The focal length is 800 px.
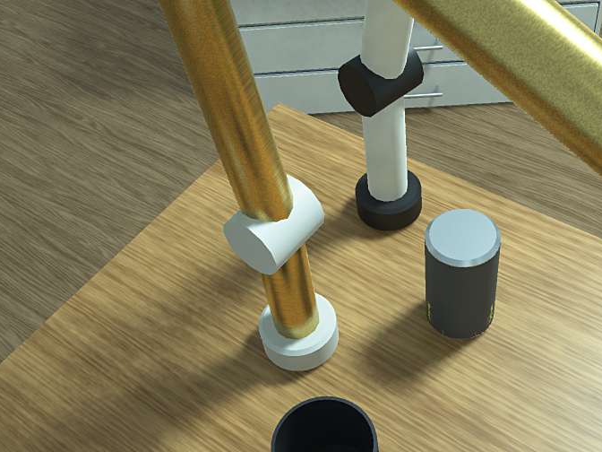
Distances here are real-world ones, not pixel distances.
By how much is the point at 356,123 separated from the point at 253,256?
144.4cm

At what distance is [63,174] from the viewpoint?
2.071 m

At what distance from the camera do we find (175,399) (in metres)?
0.769

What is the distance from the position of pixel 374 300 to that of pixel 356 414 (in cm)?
18.2

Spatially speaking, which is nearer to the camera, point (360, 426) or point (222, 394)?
point (360, 426)

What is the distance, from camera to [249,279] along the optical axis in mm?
852

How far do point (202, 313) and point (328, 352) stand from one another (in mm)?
146

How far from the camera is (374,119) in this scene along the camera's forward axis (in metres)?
0.767

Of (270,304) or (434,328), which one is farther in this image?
(434,328)

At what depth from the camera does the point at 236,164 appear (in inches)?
23.27

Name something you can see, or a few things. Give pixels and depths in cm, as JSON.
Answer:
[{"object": "can", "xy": [461, 273], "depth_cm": 68.8}]

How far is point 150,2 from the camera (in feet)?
8.327

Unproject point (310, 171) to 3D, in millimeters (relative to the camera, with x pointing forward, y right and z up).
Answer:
(944, 11, 64)

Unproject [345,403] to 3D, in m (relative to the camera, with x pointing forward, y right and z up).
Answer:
(0.648, 0.036, -0.143)

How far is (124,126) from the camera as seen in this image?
2.164 meters

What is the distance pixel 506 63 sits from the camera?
1.104ft

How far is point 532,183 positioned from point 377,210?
1104 mm

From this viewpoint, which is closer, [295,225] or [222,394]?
[295,225]
